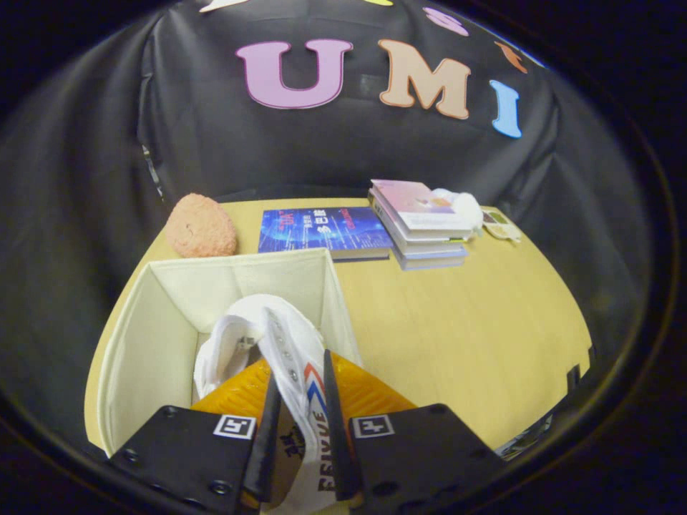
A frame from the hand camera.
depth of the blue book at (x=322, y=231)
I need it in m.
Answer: 0.470 m
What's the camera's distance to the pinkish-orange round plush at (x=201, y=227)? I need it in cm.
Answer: 37.3 cm
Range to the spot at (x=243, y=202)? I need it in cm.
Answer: 63.1 cm
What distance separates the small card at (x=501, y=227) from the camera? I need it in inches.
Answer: 24.9 in
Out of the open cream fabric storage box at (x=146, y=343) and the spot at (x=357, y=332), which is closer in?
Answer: The open cream fabric storage box at (x=146, y=343)
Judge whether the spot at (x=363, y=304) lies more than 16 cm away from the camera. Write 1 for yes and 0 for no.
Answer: 1
